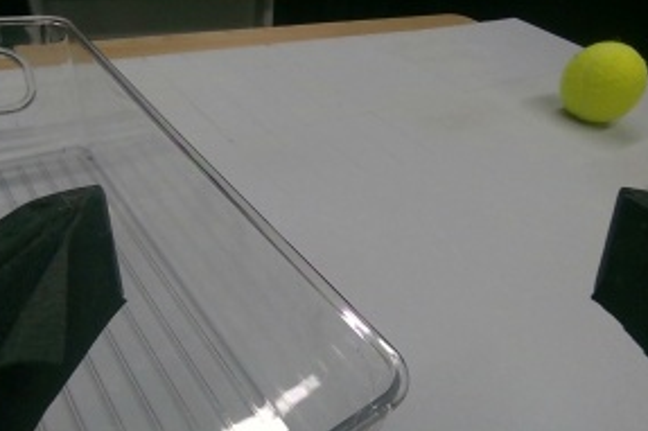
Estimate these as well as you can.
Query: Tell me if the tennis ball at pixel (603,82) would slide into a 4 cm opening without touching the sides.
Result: nope
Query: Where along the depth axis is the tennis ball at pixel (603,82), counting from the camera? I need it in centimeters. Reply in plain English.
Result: Around 39.6 cm.
